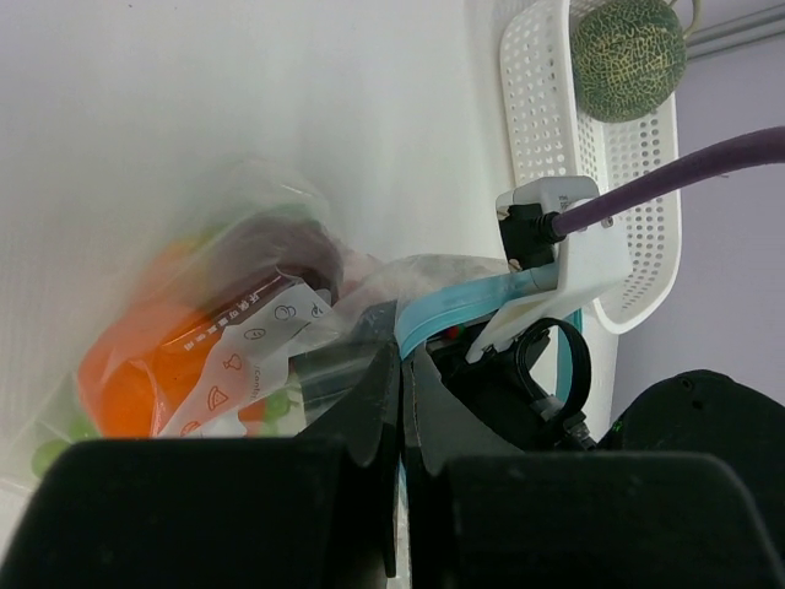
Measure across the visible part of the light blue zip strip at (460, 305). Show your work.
Actual span ≈ 6.1 cm
Endpoints: (395, 335), (555, 262)
Span in pixels = √((555 − 395)² + (335 − 262)²) = 176 px
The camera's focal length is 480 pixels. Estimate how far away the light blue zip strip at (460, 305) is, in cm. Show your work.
Depth = focal length × actual span / span in pixels = 480 × 6.1 / 176 = 16.6 cm
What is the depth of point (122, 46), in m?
0.254
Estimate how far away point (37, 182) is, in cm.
23.4
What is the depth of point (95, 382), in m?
0.226
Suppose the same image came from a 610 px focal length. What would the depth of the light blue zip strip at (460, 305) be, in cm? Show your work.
Depth = focal length × actual span / span in pixels = 610 × 6.1 / 176 = 21.1 cm
